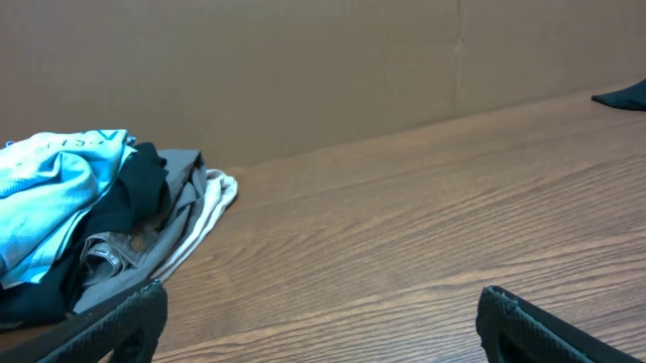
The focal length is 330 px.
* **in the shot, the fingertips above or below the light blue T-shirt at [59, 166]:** below
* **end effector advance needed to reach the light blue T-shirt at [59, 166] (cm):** 21
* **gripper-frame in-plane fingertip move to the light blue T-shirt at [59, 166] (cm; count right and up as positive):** -25, -5
